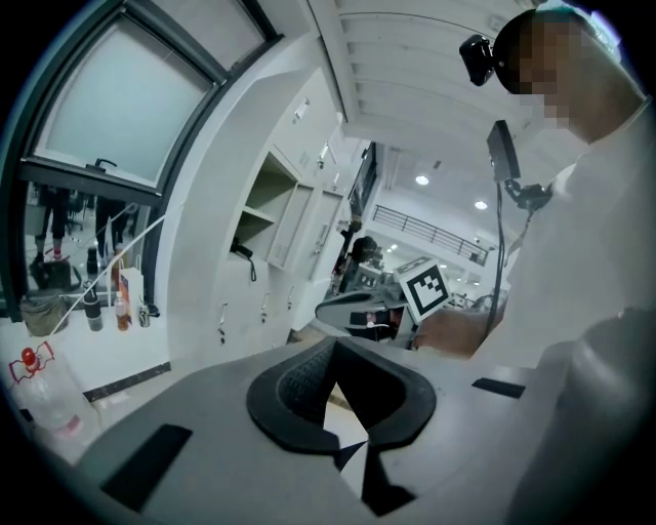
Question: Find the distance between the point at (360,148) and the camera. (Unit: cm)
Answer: 236.4 cm

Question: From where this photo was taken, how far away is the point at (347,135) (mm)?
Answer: 1787 mm

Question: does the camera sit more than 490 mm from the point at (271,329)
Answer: yes

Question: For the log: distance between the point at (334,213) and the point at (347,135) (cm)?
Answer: 192.1 cm

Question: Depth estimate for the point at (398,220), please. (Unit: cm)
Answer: 573.0 cm

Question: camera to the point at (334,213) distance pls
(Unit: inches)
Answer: 26.0 in

